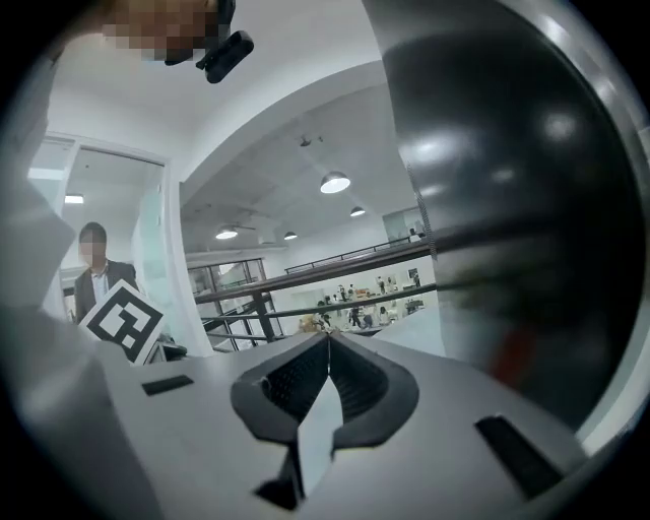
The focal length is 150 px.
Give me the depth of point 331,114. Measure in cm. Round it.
181 cm

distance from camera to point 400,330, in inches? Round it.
16 in

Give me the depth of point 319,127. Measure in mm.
2022 mm

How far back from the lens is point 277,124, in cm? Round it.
89 cm

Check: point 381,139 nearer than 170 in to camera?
yes

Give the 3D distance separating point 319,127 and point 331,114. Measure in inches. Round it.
12 in

